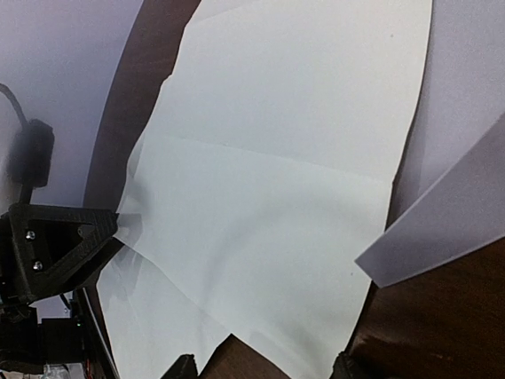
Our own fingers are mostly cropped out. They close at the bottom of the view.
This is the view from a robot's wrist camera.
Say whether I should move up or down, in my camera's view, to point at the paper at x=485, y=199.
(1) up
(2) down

(1) up

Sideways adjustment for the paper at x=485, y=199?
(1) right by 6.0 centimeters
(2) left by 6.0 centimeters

(1) right by 6.0 centimeters

